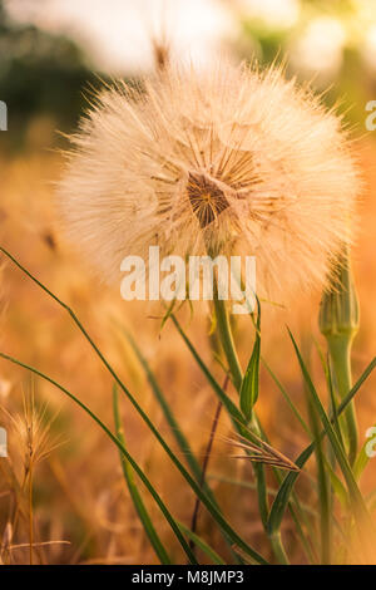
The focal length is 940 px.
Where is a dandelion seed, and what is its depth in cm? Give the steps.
Pixel: (212, 176)
Edges: (69, 163), (357, 186)
Size in pixels = √((357 − 69)² + (186 − 163)²) = 289 px
Actual size ≈ 9.2 cm
Depth = focal length × actual size ÷ size in pixels = 940 × 9.2 ÷ 289 = 29.9 cm
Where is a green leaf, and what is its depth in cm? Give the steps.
Pixel: (135, 491)
Edges: (114, 384), (161, 563)
Size in pixels = √((161 − 114)² + (563 − 384)²) = 185 px
Actual size ≈ 6.2 cm
Depth = focal length × actual size ÷ size in pixels = 940 × 6.2 ÷ 185 = 31.5 cm
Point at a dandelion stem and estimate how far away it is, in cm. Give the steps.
Pixel: (253, 419)
Edges: (216, 284), (281, 563)
Size in pixels = √((281 − 216)² + (563 − 284)²) = 286 px
Actual size ≈ 8.8 cm
Depth = focal length × actual size ÷ size in pixels = 940 × 8.8 ÷ 286 = 28.9 cm
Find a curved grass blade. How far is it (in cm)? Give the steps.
Pixel: (331, 438)
Edges: (288, 330), (366, 516)
Size in pixels = √((366 − 288)² + (516 − 330)²) = 202 px
Actual size ≈ 5.9 cm
Depth = focal length × actual size ÷ size in pixels = 940 × 5.9 ÷ 202 = 27.5 cm
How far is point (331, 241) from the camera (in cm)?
30.0
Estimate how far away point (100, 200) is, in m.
0.306
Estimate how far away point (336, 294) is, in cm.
31.4
